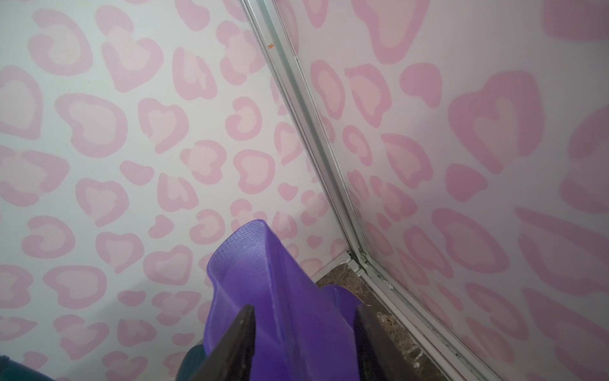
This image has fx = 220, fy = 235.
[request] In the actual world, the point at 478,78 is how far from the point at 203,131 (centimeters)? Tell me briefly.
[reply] Around 31.4 cm.
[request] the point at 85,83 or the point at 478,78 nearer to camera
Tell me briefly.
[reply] The point at 478,78, by the look of it.
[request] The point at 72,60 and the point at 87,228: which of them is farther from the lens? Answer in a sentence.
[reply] It would be the point at 87,228.
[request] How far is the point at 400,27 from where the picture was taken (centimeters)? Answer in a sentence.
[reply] I'd estimate 15.8 cm.
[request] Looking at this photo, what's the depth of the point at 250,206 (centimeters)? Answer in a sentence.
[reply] The depth is 38.0 cm.
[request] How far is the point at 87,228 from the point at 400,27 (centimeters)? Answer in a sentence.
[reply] That's roughly 43.0 cm.
